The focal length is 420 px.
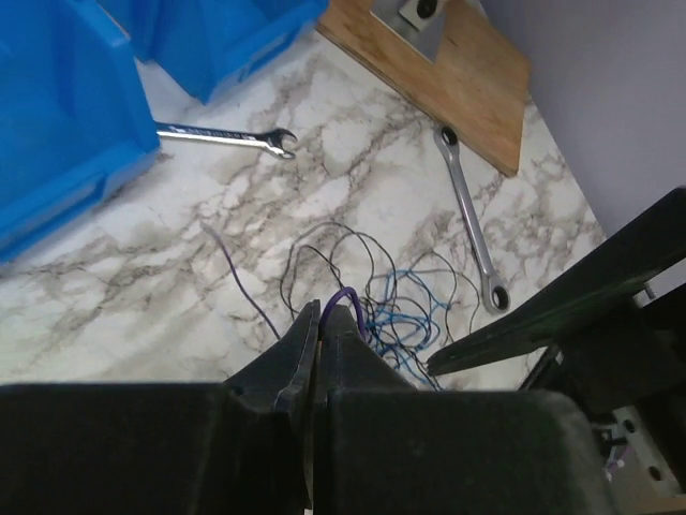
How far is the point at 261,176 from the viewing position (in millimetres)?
362

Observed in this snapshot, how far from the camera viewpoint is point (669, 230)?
15.2 cm

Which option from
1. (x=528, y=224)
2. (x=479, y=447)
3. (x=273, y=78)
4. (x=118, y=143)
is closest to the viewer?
(x=479, y=447)

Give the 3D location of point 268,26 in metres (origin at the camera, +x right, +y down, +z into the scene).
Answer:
(-0.062, -0.190, 0.335)

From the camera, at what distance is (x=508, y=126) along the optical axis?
0.569 meters

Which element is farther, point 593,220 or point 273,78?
point 593,220

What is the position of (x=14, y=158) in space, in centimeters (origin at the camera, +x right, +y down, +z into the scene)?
(-21.2, -6.7, 26.6)

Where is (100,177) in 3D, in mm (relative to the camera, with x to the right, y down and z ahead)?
(-144, -50, 245)

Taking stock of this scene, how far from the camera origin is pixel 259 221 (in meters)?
0.352

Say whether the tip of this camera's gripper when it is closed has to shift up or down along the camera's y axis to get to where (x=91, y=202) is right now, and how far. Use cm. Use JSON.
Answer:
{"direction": "up", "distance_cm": 5.7}

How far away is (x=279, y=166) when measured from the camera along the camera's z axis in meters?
0.374

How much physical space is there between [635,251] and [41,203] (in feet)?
0.932

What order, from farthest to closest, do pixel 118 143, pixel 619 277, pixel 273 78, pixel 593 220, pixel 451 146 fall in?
pixel 593 220
pixel 451 146
pixel 273 78
pixel 118 143
pixel 619 277

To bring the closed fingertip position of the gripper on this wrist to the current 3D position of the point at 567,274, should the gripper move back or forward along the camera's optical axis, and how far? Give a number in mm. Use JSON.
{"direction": "forward", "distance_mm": 25}

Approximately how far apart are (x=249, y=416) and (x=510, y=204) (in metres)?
0.565

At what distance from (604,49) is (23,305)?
0.718 meters

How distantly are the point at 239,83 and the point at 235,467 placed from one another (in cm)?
36.4

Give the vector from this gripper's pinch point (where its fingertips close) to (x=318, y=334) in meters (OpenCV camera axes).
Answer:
(-0.001, 0.000, -0.037)

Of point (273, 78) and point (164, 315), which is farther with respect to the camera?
point (273, 78)

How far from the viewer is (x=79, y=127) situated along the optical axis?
0.286 meters

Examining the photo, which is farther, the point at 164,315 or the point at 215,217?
the point at 215,217

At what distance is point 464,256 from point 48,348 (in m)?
0.393

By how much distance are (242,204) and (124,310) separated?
0.400 ft

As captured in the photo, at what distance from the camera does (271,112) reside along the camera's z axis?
38.4 centimetres

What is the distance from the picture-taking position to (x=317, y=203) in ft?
1.271

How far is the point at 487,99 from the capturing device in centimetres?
55.5

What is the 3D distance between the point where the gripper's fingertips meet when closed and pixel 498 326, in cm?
7.8
